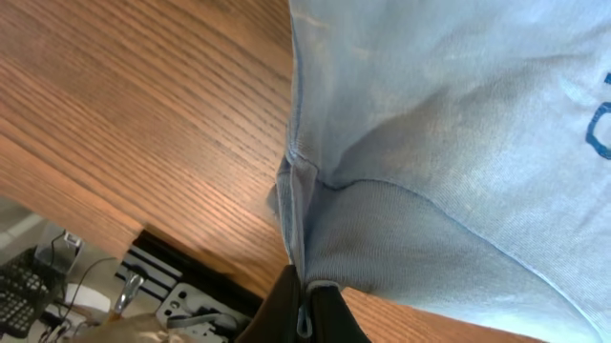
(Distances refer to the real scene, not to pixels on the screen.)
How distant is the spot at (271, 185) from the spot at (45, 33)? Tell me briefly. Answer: Close to 7.1 inches.
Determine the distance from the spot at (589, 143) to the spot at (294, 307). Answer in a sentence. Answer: It comes to 7.8 inches.
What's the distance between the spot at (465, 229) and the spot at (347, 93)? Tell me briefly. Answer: Looks like 4.3 inches.
